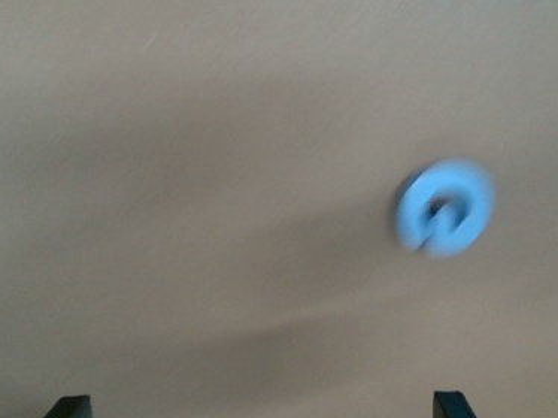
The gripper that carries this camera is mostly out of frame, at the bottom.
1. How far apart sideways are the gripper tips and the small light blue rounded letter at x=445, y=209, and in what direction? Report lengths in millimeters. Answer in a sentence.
Seen from the wrist camera, the small light blue rounded letter at x=445, y=209 is offset from the fingertips by 63 mm right.
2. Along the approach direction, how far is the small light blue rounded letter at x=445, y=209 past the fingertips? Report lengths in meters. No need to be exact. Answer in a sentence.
To be level with the small light blue rounded letter at x=445, y=209, the gripper must still advance 0.05 m.
